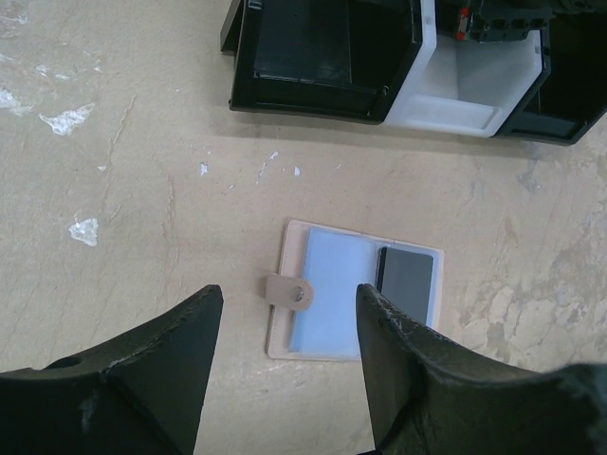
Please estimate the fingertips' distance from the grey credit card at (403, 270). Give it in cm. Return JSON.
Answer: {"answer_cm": 18.7}
